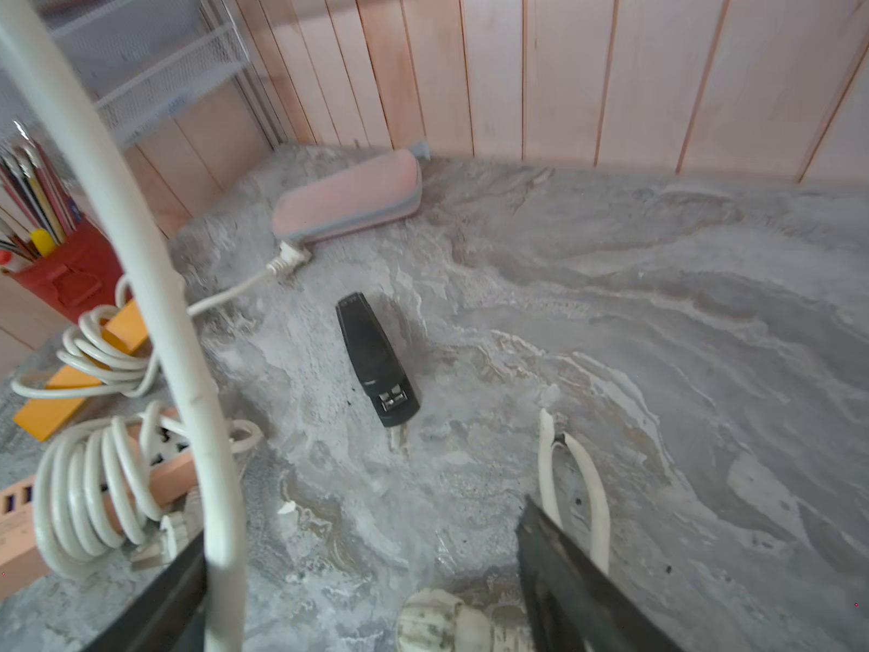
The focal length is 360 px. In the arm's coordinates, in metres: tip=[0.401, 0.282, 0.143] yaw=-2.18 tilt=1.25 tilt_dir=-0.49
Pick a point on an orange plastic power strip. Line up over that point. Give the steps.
Orange plastic power strip: pixel (42, 415)
Going straight down, the gripper lands at: (459, 602)
Gap right in the image ≈ -0.346 m
Gap up in the image ≈ 0.133 m
Image right, in the arm's axes = (cos(yaw), sin(yaw)) = (cos(-2.18), sin(-2.18)) = (-0.572, -0.820)
Image up, in the arm's axes = (-sin(yaw), cos(yaw)) = (0.820, -0.572)
Move = gap right × image right + gap up × image up = -0.346 × (-0.572, -0.820) + 0.133 × (0.820, -0.572) = (0.307, 0.208) m
Target = tip + move = (0.401, 0.282) + (0.307, 0.208) = (0.708, 0.490) m
Length of the move = √(0.307² + 0.208²) = 0.371 m
Lined up to begin with (within 0.02 m)? 0.371 ≥ 0.02, so no
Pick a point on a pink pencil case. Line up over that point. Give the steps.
Pink pencil case: pixel (367, 195)
Going straight down, the gripper lands at: (459, 602)
Gap right in the image ≈ -0.046 m
Gap up in the image ≈ 0.321 m
Image right, in the arm's axes = (cos(yaw), sin(yaw)) = (cos(-2.18), sin(-2.18)) = (-0.572, -0.820)
Image up, in the arm's axes = (-sin(yaw), cos(yaw)) = (0.820, -0.572)
Move = gap right × image right + gap up × image up = -0.046 × (-0.572, -0.820) + 0.321 × (0.820, -0.572) = (0.290, -0.146) m
Target = tip + move = (0.401, 0.282) + (0.290, -0.146) = (0.691, 0.136) m
Length of the move = √(0.290² + (-0.146)²) = 0.325 m
Lined up to begin with (within 0.02 m)? 0.325 ≥ 0.02, so no
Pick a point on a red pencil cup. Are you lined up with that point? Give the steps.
Red pencil cup: pixel (74, 277)
Going straight down, the gripper lands at: (459, 602)
Gap right in the image ≈ -0.356 m
Gap up in the image ≈ 0.262 m
Image right, in the arm's axes = (cos(yaw), sin(yaw)) = (cos(-2.18), sin(-2.18)) = (-0.572, -0.820)
Image up, in the arm's axes = (-sin(yaw), cos(yaw)) = (0.820, -0.572)
Move = gap right × image right + gap up × image up = -0.356 × (-0.572, -0.820) + 0.262 × (0.820, -0.572) = (0.418, 0.142) m
Target = tip + move = (0.401, 0.282) + (0.418, 0.142) = (0.819, 0.424) m
Length of the move = √(0.418² + 0.142²) = 0.441 m
Lined up (within 0.02 m)? 0.441 ≥ 0.02, so no
